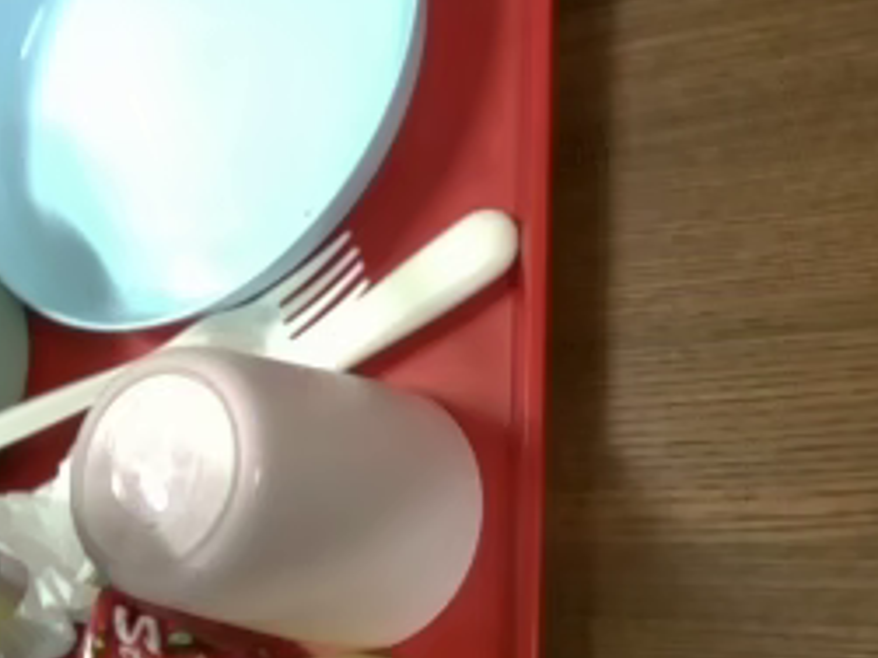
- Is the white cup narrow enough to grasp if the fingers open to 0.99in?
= no
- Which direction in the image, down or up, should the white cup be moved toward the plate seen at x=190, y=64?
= up
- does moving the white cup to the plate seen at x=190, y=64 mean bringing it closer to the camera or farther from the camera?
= farther
